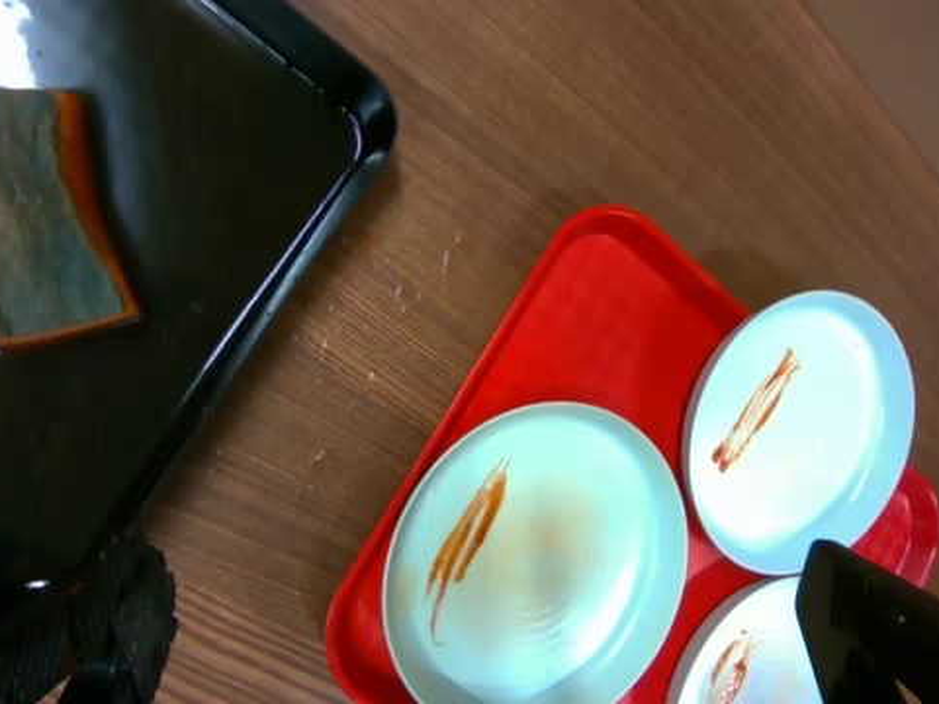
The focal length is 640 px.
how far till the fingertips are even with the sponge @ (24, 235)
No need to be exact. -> 16 cm
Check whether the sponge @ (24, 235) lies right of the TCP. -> No
